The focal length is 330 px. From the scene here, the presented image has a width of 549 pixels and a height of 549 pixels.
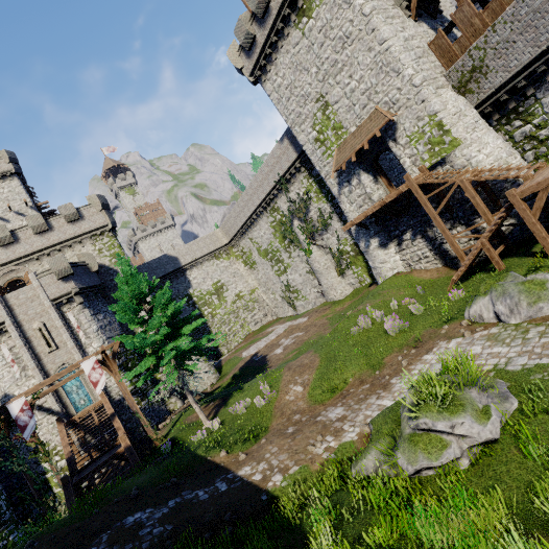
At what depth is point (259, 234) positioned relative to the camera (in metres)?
42.6

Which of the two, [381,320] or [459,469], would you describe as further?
[381,320]

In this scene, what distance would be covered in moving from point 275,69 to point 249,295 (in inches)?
1194

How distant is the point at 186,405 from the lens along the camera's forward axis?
91.7 feet

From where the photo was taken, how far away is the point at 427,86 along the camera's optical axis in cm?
1836

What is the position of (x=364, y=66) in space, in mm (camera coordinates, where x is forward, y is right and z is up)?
(20008, 5418, 12577)

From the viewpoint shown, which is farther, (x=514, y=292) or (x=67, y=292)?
(x=67, y=292)

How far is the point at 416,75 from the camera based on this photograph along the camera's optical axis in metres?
18.3

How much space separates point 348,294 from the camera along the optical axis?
34.3 metres

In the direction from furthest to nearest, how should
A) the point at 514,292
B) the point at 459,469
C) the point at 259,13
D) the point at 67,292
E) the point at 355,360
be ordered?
1. the point at 67,292
2. the point at 259,13
3. the point at 355,360
4. the point at 514,292
5. the point at 459,469

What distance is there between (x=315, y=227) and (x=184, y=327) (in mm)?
19219

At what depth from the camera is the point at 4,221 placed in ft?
131

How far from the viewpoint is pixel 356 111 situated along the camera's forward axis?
71.4ft

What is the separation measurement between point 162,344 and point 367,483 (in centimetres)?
1317

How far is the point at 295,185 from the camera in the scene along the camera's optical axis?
33.5 metres

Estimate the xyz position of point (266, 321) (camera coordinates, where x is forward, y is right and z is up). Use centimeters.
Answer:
(4736, -118, -665)

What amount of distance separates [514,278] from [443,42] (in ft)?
48.2

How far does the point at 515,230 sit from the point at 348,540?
17.4 meters

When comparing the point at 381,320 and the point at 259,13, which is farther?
the point at 259,13

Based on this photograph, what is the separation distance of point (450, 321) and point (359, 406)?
5840 mm

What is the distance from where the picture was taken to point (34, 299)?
2716 centimetres

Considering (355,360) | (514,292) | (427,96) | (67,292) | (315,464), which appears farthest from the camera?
(67,292)

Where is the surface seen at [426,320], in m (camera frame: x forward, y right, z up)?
(16.25, 7.19, -2.19)
